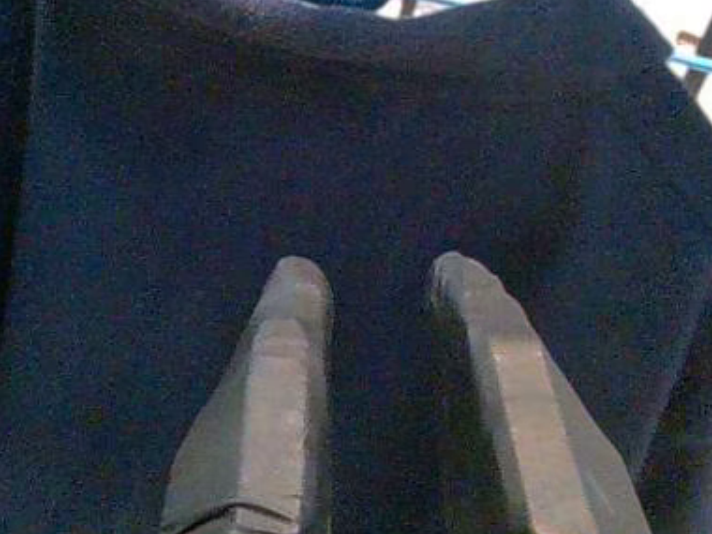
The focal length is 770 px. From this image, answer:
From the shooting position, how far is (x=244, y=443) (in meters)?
0.067

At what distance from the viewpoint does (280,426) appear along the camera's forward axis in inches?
2.79

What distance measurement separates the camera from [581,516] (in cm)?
6.5

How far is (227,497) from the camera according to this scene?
0.063 meters

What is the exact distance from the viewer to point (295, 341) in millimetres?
82

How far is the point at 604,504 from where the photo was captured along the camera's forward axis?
0.067 m

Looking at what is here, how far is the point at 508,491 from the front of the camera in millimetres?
66

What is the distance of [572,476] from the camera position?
0.068 m
